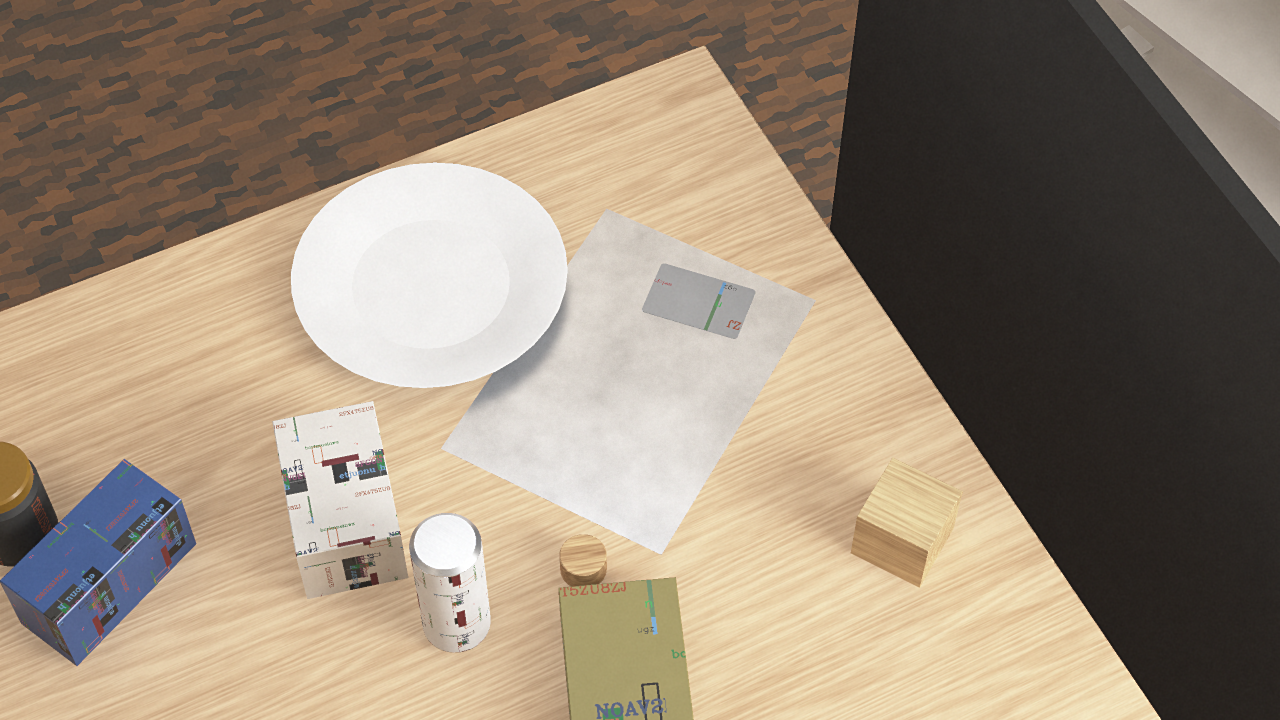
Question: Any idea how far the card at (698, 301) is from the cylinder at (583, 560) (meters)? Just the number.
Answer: 0.28

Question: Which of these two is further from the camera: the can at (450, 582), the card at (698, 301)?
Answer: card

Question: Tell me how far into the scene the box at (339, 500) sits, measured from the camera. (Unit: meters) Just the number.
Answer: 1.71

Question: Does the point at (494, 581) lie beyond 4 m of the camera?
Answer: no

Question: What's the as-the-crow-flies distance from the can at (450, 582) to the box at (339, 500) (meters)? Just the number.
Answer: 0.14

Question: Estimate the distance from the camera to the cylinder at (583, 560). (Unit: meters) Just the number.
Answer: 1.74

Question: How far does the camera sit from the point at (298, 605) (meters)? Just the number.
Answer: 1.74

